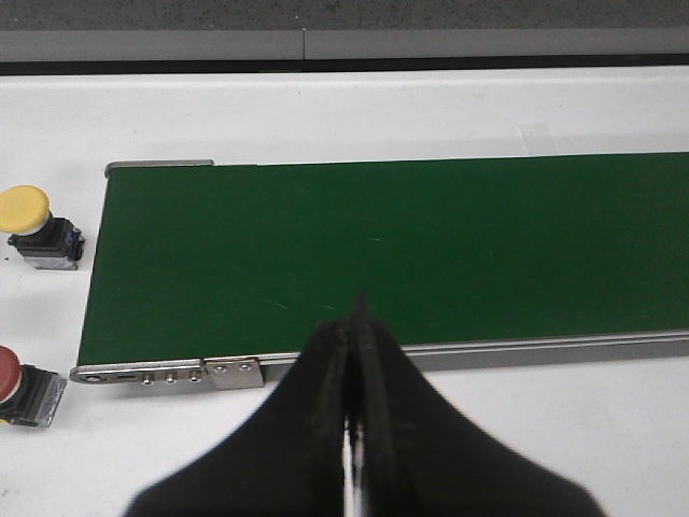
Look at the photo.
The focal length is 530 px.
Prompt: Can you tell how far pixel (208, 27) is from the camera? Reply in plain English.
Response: From the lens, pixel (208, 27) is about 19.1in away.

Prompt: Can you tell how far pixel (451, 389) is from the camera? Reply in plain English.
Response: From the lens, pixel (451, 389) is about 15.7in away.

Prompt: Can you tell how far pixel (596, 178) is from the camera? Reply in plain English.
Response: From the lens, pixel (596, 178) is about 16.5in away.

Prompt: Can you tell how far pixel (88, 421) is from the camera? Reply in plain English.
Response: From the lens, pixel (88, 421) is about 14.7in away.

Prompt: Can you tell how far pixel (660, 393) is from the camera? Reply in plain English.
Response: From the lens, pixel (660, 393) is about 16.1in away.

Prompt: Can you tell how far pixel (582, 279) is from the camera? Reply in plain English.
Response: From the lens, pixel (582, 279) is about 14.8in away.

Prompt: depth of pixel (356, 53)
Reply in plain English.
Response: The photo places pixel (356, 53) at a depth of 21.5in.

